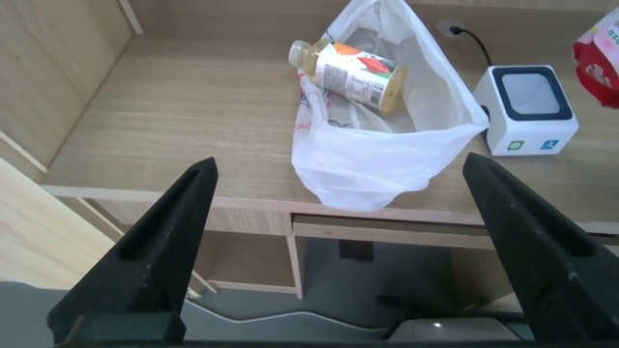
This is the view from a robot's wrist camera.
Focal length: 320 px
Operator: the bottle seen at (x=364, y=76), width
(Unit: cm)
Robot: The bottle seen at (x=364, y=76) has a width of 6.2 cm.
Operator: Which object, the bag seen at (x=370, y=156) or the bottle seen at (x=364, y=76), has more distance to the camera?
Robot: Ranking the bag seen at (x=370, y=156) and the bottle seen at (x=364, y=76) by depth, the farther comes out as the bottle.
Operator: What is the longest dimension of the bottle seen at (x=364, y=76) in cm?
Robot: The true length of the bottle seen at (x=364, y=76), not its pixel size, is 17.1 cm.
